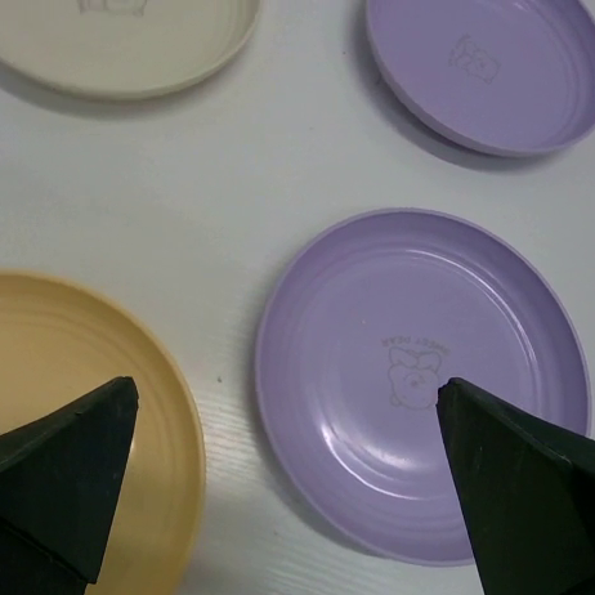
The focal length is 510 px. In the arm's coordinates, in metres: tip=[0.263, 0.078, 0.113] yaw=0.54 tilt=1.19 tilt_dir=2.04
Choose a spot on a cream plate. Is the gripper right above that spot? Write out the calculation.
Cream plate: pixel (89, 48)
Where the gripper would land: (242, 432)
Gap right in the image ≈ -0.105 m
Gap up in the image ≈ 0.234 m
Image right, in the arm's axes = (cos(yaw), sin(yaw)) = (cos(0.54), sin(0.54)) = (0.858, 0.514)
Image up, in the arm's axes = (-sin(yaw), cos(yaw)) = (-0.514, 0.858)
Move = gap right × image right + gap up × image up = -0.105 × (0.858, 0.514) + 0.234 × (-0.514, 0.858) = (-0.210, 0.147) m
Goal = tip + move = (0.263, 0.078) + (-0.210, 0.147) = (0.053, 0.225) m
Distance to move = √((-0.210)² + 0.147²) = 0.256 m
Lined up (within 0.02 m)? 0.256 ≥ 0.02, so no
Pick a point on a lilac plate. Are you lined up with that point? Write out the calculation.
Lilac plate: pixel (402, 302)
Where the gripper would land: (242, 432)
Gap right in the image ≈ 0.095 m
Gap up in the image ≈ 0.078 m
Image right, in the arm's axes = (cos(yaw), sin(yaw)) = (cos(0.54), sin(0.54)) = (0.858, 0.514)
Image up, in the arm's axes = (-sin(yaw), cos(yaw)) = (-0.514, 0.858)
Move = gap right × image right + gap up × image up = 0.095 × (0.858, 0.514) + 0.078 × (-0.514, 0.858) = (0.041, 0.116) m
Goal = tip + move = (0.263, 0.078) + (0.041, 0.116) = (0.304, 0.194) m
Distance to move = √(0.041² + 0.116²) = 0.123 m
Lined up (within 0.02 m)? 0.123 ≥ 0.02, so no
